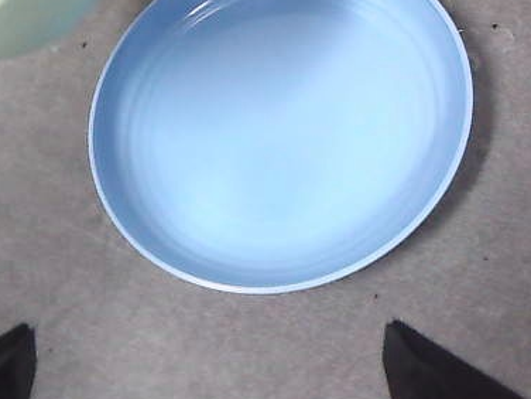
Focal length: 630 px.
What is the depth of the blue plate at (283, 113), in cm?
32.9
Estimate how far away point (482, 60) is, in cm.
33.5
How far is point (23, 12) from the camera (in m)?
0.244
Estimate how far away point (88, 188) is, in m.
0.374
